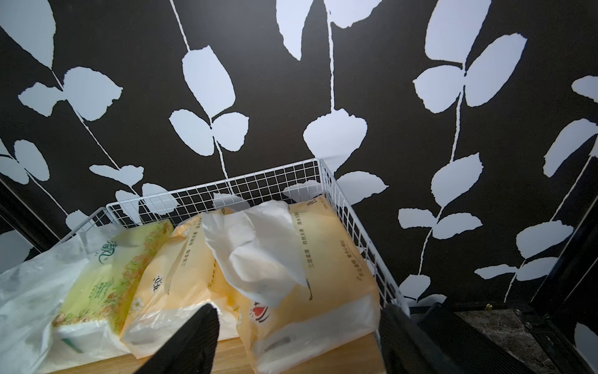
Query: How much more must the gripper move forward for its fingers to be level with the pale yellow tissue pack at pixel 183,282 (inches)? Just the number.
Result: 2.1
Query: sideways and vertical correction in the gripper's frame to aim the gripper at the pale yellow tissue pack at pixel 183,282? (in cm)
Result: left by 8.9 / down by 4.4
